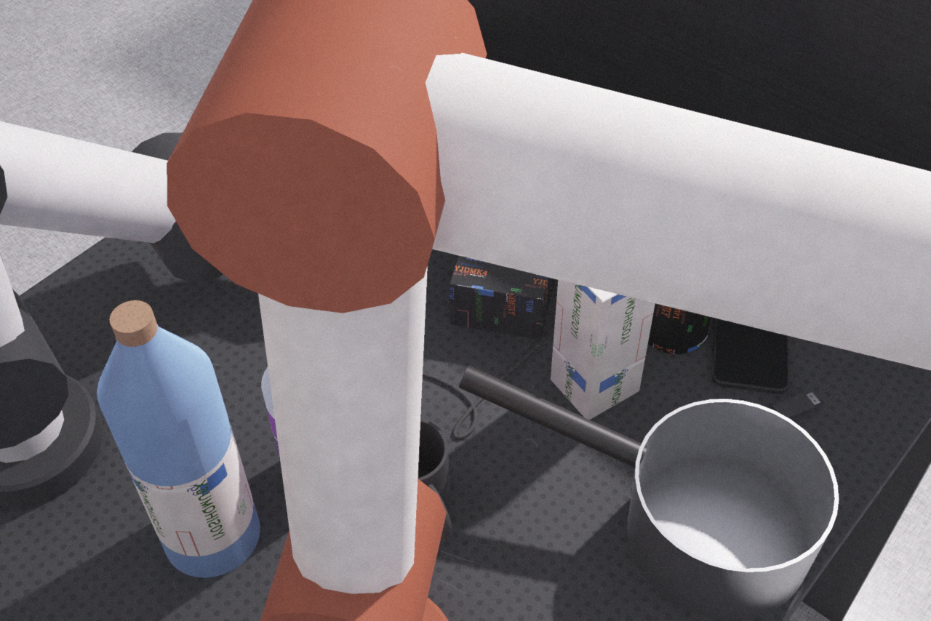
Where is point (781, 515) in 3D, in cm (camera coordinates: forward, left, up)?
(103.1, -29.1, -18.9)

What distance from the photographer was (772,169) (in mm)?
450

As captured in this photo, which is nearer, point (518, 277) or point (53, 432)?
point (53, 432)

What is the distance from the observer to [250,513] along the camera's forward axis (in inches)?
38.98

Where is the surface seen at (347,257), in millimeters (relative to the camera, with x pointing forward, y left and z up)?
(451, 48, 22)

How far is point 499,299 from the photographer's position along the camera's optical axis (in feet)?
3.735

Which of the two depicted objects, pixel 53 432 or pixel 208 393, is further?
pixel 53 432

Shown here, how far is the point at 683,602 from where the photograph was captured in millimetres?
968

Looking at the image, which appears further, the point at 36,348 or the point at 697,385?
the point at 697,385

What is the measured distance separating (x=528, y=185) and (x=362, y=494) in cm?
26.2

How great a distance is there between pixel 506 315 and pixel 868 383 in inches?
14.63

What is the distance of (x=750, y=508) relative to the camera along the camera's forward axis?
3.399 feet

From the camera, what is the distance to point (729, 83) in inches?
47.64

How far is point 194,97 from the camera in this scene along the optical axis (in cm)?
253.8

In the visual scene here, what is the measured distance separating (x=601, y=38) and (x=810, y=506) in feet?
1.942

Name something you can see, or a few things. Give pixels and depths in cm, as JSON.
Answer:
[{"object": "bottle", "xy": [177, 444], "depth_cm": 84.6}, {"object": "pot", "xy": [708, 497], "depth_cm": 104.4}]

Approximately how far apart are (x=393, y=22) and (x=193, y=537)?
621 millimetres

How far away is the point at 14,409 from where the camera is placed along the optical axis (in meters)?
0.969
